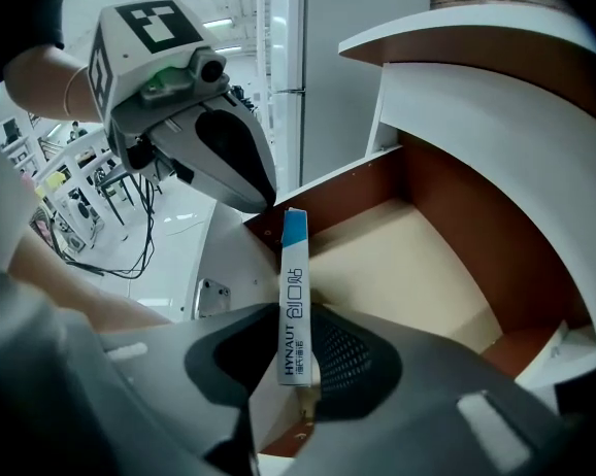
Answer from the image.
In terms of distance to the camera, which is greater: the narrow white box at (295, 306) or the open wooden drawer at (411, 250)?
the open wooden drawer
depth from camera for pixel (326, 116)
45.4 cm
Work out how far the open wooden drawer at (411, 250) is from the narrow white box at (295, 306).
20.1 cm
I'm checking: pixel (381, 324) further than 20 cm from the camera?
no
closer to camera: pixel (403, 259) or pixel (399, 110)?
pixel (399, 110)
